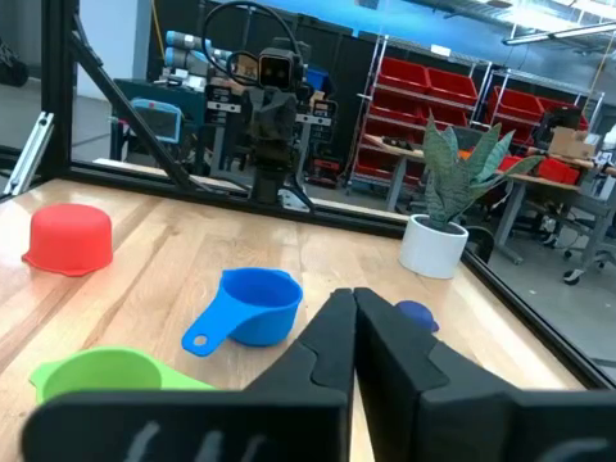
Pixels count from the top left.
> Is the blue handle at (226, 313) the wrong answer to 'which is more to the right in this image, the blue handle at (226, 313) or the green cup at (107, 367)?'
No.
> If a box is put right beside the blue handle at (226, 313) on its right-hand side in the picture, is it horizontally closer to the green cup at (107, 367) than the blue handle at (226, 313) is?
No.
